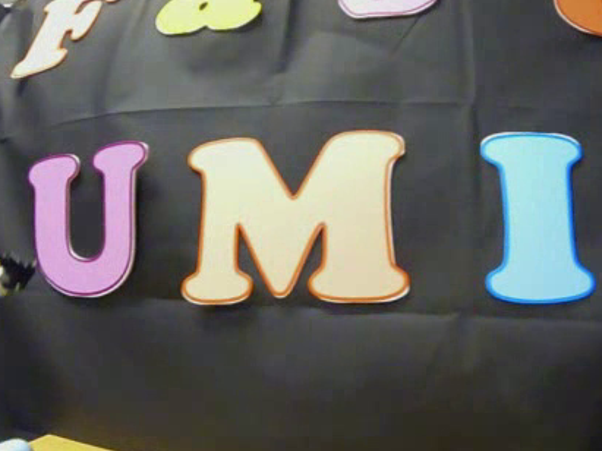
The camera depth at the spot at pixel (415, 407) is 27.0 in.
In this image, the depth of the spot at pixel (566, 415) is roughly 24.2 in.
The camera depth at the spot at pixel (507, 350) is 26.1 in.
In the depth comparison of the spot at pixel (54, 141) and the spot at pixel (176, 309), the closer one is the spot at pixel (176, 309).
From the look of it, the spot at pixel (337, 40) is 34.2 in from the camera.
Seen from the camera, the spot at pixel (153, 277) lies at a depth of 33.2 in.
